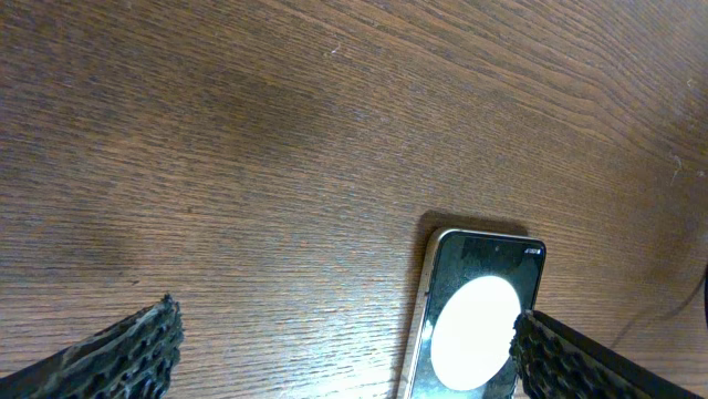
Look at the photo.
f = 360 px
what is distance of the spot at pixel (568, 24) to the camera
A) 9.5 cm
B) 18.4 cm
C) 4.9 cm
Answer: B) 18.4 cm
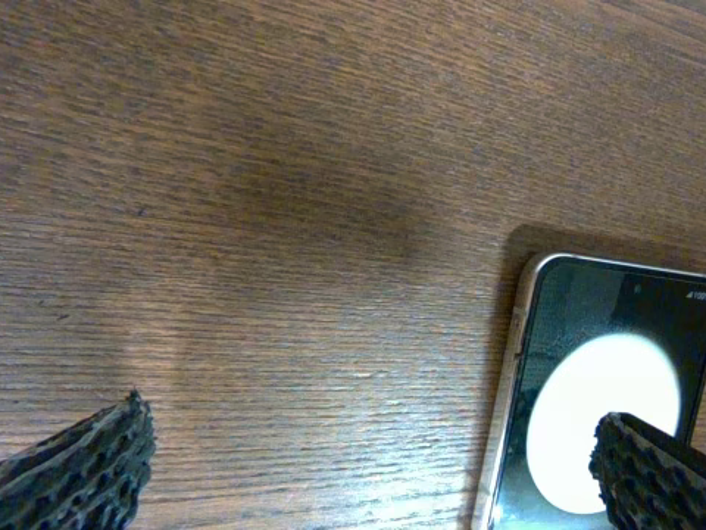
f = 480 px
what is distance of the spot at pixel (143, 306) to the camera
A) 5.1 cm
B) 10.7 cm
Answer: B) 10.7 cm
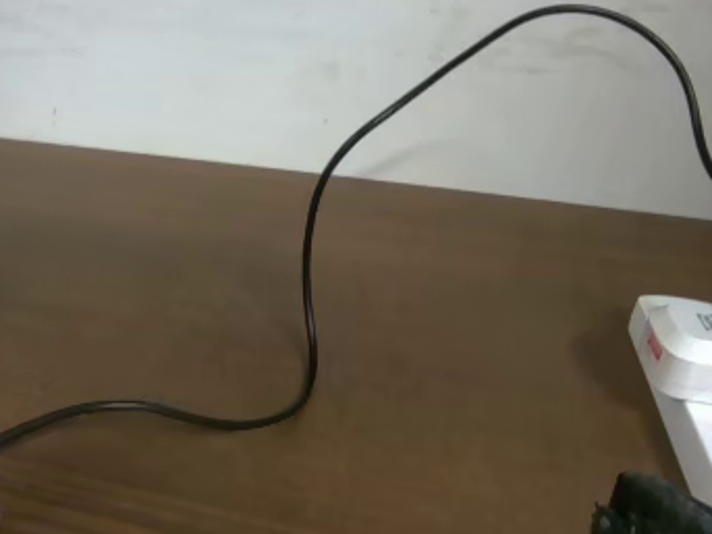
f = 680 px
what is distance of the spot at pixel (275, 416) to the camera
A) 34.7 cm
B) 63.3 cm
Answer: A) 34.7 cm
